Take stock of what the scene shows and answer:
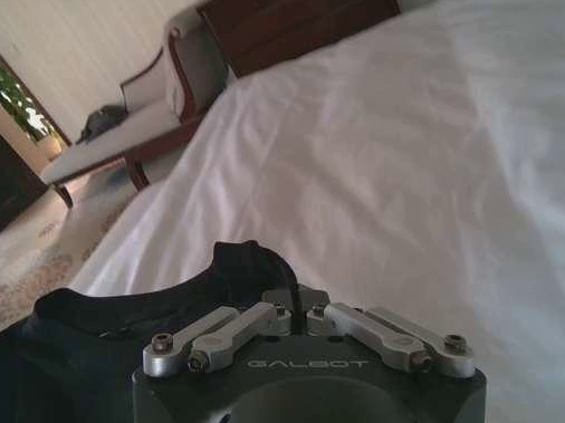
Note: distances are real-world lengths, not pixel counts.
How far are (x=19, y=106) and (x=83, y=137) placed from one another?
1.58 m

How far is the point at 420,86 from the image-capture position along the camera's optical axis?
80.5 cm

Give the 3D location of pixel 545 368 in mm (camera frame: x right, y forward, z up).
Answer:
(202, 342, -121)

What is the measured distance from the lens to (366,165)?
67.3 centimetres

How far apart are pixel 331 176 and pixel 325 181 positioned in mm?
13

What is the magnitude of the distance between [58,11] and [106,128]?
3.394 ft

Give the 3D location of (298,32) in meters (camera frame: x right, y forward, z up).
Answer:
(0.106, 2.784, 1.158)

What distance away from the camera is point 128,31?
3.49 meters

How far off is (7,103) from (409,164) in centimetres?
531.6

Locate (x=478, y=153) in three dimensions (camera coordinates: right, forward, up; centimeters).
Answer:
(25.6, 57.2, 7.6)

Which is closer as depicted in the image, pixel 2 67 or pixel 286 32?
pixel 286 32

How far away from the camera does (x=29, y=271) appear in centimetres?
300.3

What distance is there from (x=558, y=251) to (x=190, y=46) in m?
2.84

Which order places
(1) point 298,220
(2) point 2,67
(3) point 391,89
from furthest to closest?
(2) point 2,67 → (3) point 391,89 → (1) point 298,220

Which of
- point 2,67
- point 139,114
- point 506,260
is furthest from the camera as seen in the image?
point 2,67

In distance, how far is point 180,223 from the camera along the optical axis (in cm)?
85.1

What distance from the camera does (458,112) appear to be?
0.68m

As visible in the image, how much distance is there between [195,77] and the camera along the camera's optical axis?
295.2 cm

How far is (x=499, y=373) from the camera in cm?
35.6

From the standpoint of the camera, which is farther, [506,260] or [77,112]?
[77,112]

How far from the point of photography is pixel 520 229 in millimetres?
447

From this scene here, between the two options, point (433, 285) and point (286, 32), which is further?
point (286, 32)

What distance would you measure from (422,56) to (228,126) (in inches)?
20.96
